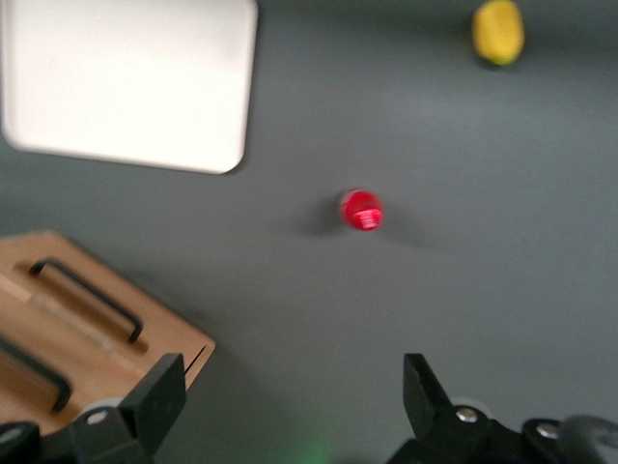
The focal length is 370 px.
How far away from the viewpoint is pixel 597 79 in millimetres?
557

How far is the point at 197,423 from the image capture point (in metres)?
0.672

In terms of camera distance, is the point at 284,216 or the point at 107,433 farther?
the point at 284,216

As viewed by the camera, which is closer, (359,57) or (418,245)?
(359,57)

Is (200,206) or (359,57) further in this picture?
(200,206)

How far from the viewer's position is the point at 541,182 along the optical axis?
58.5 centimetres

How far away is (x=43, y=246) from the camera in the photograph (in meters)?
0.564

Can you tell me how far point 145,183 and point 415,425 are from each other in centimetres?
58.5

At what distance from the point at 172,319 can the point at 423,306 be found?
420 mm

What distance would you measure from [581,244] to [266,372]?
56.9 centimetres

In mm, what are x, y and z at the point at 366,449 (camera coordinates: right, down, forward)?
(97, 395, 674)

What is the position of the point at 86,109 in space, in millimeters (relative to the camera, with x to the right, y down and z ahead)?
(-356, -193, 579)

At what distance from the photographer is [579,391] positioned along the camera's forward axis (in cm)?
64.7

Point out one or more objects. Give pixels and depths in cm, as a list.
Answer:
- red bottle (360, 210): 47.0 cm
- yellow fruit (499, 31): 51.3 cm
- pale tray (126, 77): 56.9 cm

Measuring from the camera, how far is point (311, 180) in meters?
0.591

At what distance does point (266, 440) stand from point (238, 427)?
0.056 meters

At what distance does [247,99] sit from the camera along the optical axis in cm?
57.1

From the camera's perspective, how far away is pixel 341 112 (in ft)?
1.878
